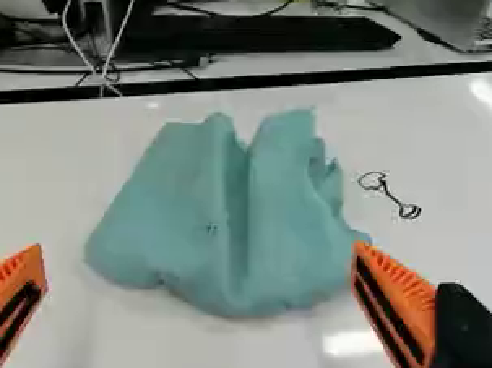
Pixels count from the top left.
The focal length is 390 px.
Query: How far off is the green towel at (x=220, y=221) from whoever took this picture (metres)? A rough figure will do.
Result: 0.30 m.
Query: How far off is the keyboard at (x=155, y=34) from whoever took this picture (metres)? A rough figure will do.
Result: 0.59 m.
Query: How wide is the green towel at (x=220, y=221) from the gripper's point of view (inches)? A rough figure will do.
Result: 8 in.
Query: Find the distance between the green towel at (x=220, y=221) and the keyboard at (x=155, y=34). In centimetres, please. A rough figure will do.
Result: 39 cm.
